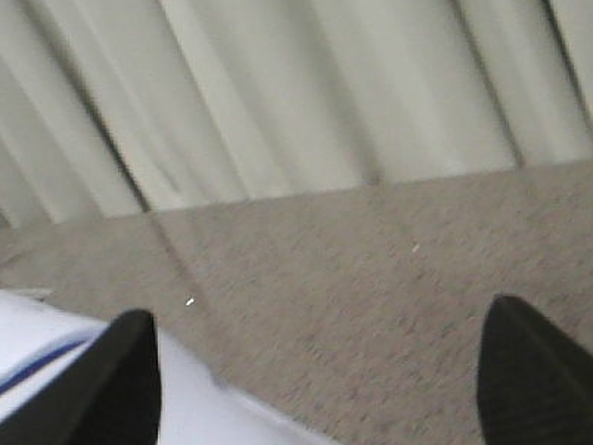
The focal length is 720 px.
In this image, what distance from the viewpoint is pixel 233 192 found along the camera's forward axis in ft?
3.063

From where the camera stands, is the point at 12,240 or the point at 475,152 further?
the point at 12,240

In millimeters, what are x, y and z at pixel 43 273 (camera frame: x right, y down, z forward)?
(-359, 71, 1055)

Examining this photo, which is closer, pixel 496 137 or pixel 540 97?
pixel 540 97

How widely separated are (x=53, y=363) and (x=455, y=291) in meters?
0.347

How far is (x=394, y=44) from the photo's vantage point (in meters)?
0.666

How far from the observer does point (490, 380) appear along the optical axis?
0.111 meters

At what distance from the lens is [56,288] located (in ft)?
3.188

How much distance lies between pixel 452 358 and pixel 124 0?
0.575 m

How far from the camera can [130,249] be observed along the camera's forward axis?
0.961m

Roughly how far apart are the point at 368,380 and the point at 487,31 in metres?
0.320

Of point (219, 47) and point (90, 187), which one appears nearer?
point (219, 47)

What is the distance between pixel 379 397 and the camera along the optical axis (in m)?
0.479

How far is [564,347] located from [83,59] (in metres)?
0.932

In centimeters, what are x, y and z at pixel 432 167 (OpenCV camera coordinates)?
(13.9, -5.6, 73.1)

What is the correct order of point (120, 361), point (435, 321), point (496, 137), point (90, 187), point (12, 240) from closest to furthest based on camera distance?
point (120, 361)
point (435, 321)
point (496, 137)
point (90, 187)
point (12, 240)

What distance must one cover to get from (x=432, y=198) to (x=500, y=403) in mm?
593

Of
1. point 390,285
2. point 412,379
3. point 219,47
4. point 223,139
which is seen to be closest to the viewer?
point 412,379

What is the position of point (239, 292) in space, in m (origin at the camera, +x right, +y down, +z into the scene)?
(-0.055, 0.067, 0.708)

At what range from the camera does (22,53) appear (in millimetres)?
997

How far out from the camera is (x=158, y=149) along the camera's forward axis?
3.122ft

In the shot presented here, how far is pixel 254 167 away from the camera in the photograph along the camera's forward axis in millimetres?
870

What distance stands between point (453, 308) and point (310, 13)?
363mm
